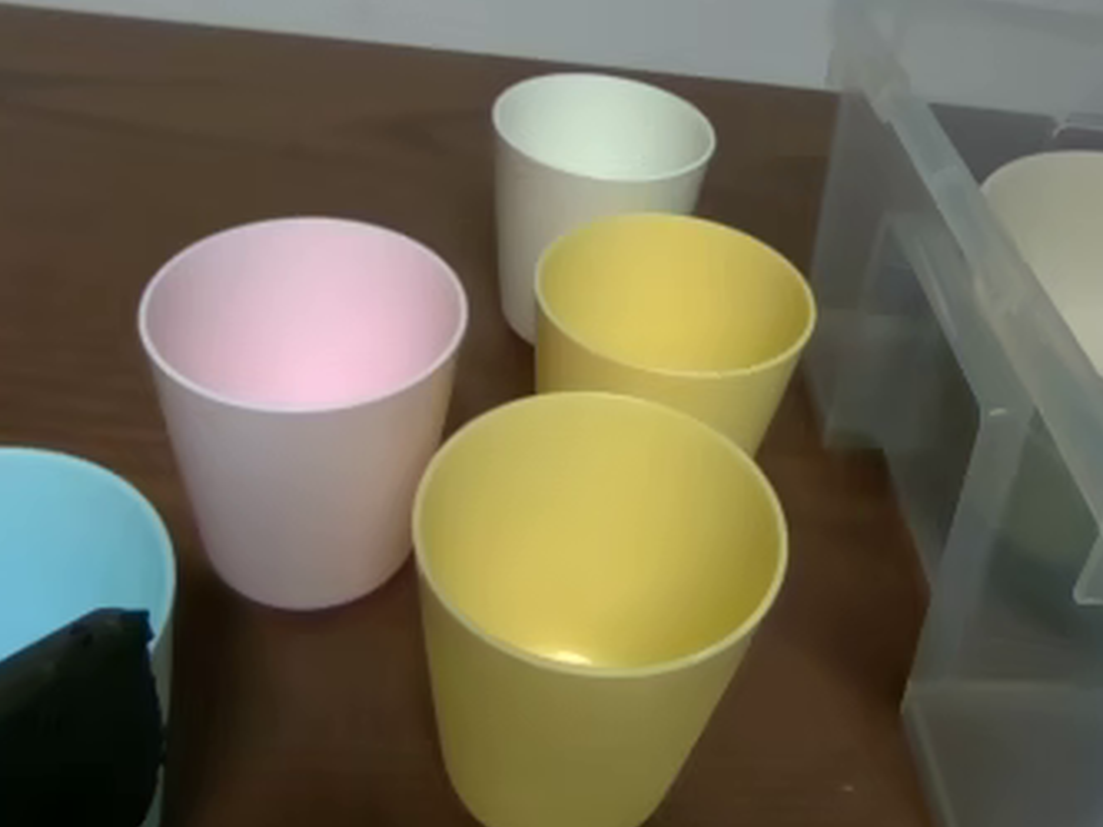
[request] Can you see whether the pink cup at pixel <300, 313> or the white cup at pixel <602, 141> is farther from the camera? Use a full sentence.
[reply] Of the pink cup at pixel <300, 313> and the white cup at pixel <602, 141>, the one with the larger depth is the white cup.
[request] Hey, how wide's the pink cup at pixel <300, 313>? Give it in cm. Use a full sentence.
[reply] The physical width of the pink cup at pixel <300, 313> comes out to 6.6cm.
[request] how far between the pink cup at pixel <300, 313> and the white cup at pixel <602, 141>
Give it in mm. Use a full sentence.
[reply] The distance separating the pink cup at pixel <300, 313> and the white cup at pixel <602, 141> is roughly 142mm.
